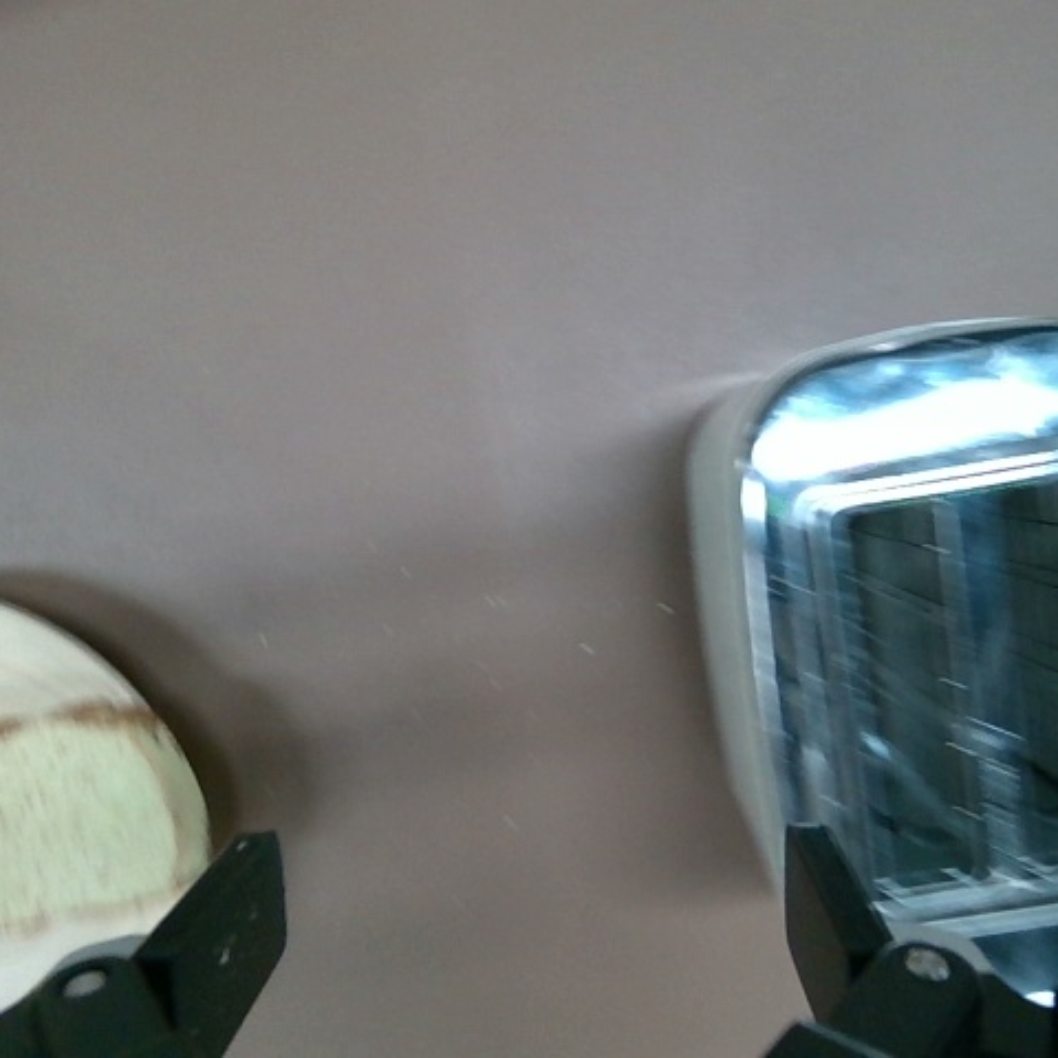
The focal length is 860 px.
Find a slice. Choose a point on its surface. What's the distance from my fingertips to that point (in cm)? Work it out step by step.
Where the fingertips would meet: pixel (535, 843), depth ~ 16.4 cm
Slice: pixel (80, 803), depth ~ 46.2 cm
Ahead = object depth - fingertip depth = 46.2 - 16.4 = 29.8 cm
Right of the fingertips ~ -26.8 cm
Down from the fingertips ~ 8.8 cm
Distance = sqrt(ahead**2 + right**2 + down**2) = sqrt(29.8**2 + (-26.8)**2 + 8.8**2) = 41.0 cm
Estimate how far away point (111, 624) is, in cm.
47.4
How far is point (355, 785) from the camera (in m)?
0.479
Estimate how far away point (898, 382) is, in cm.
28.3
